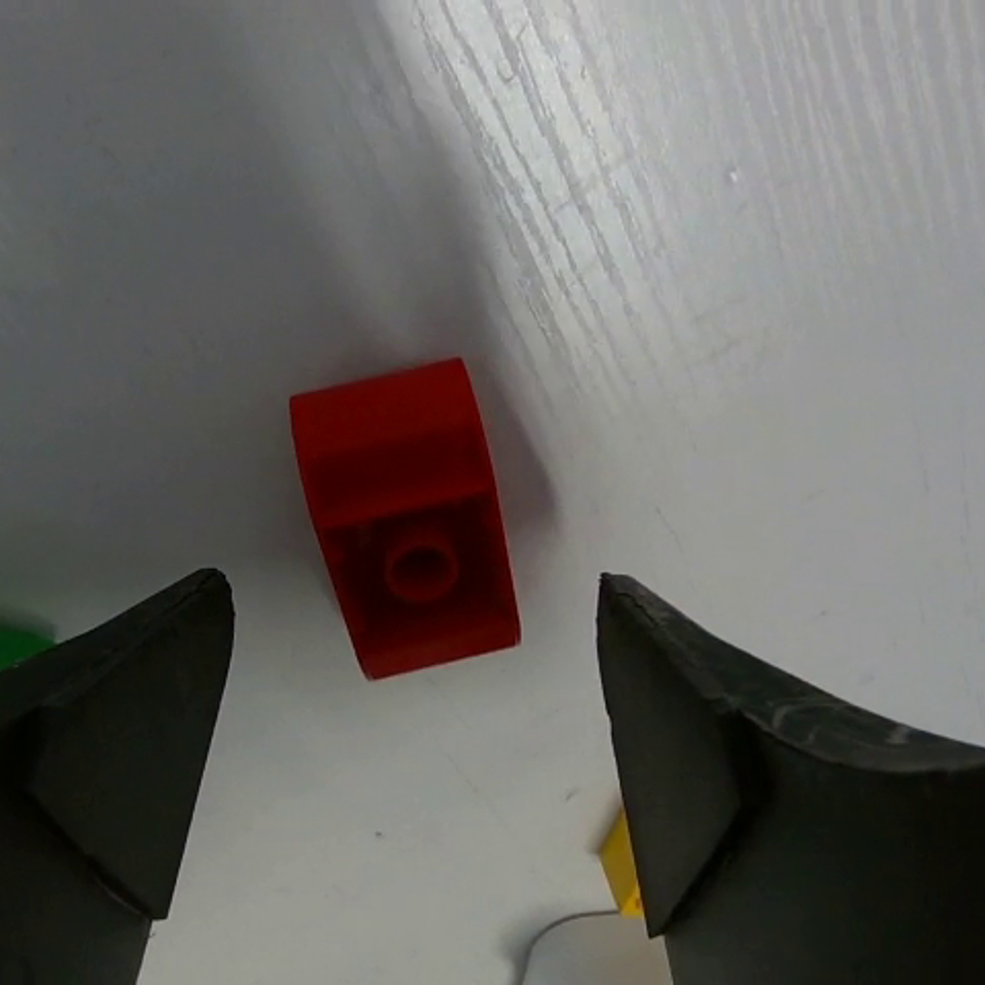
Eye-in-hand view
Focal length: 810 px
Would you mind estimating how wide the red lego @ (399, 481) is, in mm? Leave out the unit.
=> 32
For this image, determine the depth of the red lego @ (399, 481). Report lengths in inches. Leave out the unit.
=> 5.4
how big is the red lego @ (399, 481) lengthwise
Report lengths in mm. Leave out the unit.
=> 57
